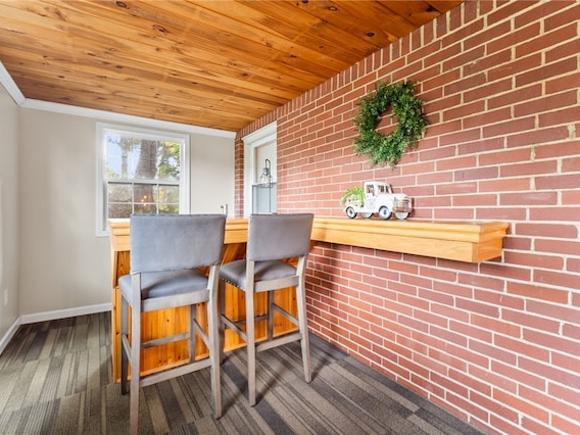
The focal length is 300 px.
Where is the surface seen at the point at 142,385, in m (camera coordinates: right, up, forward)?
(-0.77, -0.88, 1.52)

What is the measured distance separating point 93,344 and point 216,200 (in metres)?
2.19

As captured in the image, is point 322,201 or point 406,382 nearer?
point 406,382

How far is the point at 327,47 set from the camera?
6.69ft

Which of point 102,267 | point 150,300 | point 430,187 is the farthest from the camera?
point 102,267

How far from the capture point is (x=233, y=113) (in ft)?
11.2

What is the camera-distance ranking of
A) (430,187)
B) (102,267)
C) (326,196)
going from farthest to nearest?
(102,267), (326,196), (430,187)

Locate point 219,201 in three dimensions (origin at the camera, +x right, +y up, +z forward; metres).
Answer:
(-1.00, 0.22, 4.13)

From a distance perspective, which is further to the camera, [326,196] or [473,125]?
[326,196]

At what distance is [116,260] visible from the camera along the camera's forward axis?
1.85 meters

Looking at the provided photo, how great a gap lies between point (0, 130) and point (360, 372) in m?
3.41

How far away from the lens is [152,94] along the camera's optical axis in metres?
2.81

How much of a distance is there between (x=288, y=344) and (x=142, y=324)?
1.18m

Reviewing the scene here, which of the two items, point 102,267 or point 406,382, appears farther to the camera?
point 102,267

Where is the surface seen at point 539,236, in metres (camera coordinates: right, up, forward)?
(1.13, -0.09, 1.37)

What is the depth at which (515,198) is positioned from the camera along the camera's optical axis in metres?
1.45

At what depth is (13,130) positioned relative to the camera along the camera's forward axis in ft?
8.89

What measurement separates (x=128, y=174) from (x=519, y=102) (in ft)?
12.1

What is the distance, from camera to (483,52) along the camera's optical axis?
5.11 ft

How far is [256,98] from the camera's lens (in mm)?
2950

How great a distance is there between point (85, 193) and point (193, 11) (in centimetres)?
253

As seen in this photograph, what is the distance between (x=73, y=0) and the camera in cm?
153

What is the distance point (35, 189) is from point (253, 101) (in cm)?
243
